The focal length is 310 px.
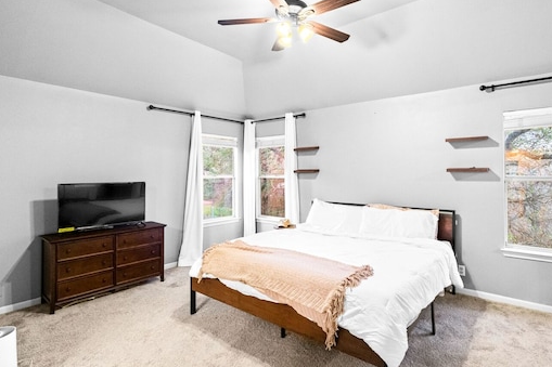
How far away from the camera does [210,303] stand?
11.0 ft

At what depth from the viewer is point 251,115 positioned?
5532mm

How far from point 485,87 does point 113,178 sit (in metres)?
4.46

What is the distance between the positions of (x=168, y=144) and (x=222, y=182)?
4.09ft

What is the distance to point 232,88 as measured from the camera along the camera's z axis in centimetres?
499

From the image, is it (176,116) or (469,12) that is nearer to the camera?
(469,12)

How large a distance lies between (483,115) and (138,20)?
12.6 ft

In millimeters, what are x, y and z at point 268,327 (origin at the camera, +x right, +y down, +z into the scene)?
(-61, 1292, 2835)

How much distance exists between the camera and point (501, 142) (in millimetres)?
3185

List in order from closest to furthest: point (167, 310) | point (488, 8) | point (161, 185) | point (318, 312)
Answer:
point (318, 312) → point (488, 8) → point (167, 310) → point (161, 185)

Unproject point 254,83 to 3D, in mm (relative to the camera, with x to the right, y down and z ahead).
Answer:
(-327, -1562, 4949)

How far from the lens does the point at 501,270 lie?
126 inches

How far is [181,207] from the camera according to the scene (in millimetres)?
4855

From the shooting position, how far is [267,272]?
8.02ft

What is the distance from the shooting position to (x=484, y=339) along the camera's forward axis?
2.50 m

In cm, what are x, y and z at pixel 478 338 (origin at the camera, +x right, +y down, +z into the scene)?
(169, 129, 252)

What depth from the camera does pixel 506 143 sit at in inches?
130

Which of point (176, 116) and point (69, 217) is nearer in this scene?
point (69, 217)

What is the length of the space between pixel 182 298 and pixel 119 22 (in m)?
3.00

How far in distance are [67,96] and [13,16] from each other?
3.14ft

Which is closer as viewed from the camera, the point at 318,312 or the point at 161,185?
the point at 318,312

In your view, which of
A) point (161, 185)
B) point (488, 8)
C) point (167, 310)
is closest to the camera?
point (488, 8)

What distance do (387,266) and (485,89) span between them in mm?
2306
